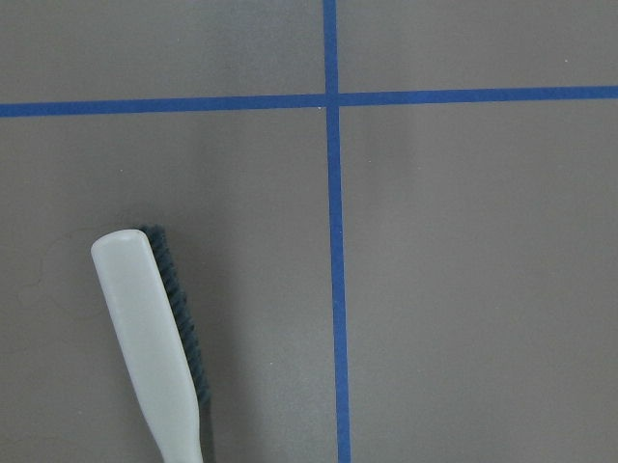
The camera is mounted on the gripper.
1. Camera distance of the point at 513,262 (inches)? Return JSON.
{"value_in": 13.9}
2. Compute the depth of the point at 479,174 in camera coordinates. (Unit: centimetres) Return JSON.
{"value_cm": 35.1}
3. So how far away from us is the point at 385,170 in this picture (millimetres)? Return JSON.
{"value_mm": 349}
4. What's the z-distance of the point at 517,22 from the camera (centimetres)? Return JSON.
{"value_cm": 34.7}
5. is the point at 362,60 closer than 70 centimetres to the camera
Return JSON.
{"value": true}
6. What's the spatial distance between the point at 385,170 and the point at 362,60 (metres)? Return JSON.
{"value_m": 0.087}
